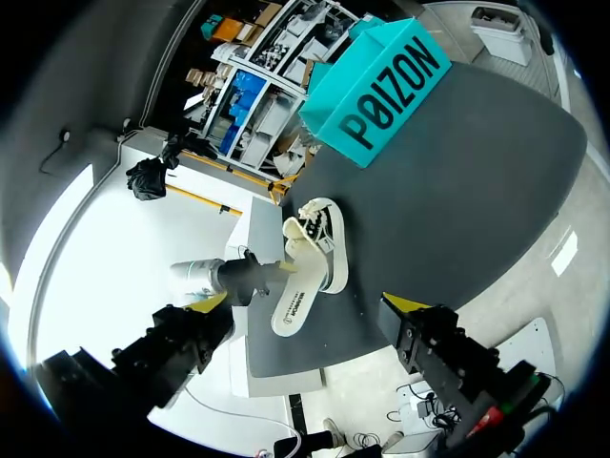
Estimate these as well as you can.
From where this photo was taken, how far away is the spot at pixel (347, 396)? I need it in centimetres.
98.2 centimetres
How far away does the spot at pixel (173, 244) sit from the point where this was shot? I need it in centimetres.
159.6 centimetres
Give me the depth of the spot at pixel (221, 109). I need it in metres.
2.050 metres
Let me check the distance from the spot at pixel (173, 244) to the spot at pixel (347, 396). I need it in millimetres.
1923 millimetres
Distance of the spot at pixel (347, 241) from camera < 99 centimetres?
yes
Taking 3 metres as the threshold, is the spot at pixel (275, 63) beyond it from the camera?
no
